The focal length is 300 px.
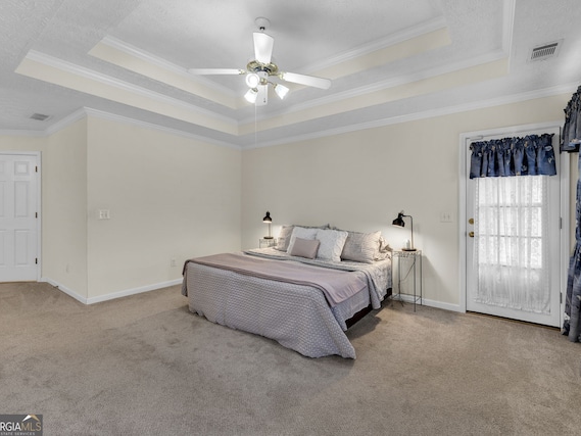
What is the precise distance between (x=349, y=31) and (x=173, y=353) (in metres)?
3.18

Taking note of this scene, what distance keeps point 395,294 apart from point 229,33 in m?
3.43

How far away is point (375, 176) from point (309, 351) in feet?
8.11

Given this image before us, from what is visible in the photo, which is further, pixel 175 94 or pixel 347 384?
pixel 175 94

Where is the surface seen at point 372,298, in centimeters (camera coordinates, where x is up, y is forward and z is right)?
(-82, 307, 84)

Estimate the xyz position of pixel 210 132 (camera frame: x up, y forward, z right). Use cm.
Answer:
(130, 467, -119)

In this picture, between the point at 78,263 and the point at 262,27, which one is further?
the point at 78,263

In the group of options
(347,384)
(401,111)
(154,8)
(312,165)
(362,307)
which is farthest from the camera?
(312,165)

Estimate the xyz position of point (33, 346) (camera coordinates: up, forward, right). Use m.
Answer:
(-1.10, 2.72, -2.20)

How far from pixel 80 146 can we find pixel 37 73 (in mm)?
1181

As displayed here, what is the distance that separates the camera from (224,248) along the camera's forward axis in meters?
5.44

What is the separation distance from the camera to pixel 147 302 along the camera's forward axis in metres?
3.89

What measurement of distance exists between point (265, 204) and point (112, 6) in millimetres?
3437

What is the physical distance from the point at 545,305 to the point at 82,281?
5.27 metres

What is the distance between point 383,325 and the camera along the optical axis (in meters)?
3.08

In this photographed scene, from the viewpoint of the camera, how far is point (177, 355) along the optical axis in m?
2.54

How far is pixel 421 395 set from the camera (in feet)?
6.34

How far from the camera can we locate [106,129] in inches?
155

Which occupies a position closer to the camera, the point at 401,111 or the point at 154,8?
the point at 154,8

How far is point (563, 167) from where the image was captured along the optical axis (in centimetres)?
282

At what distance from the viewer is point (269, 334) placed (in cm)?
275

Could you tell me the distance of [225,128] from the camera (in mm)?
4673

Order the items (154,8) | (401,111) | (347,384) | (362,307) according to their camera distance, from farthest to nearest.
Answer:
(401,111) > (362,307) > (154,8) > (347,384)
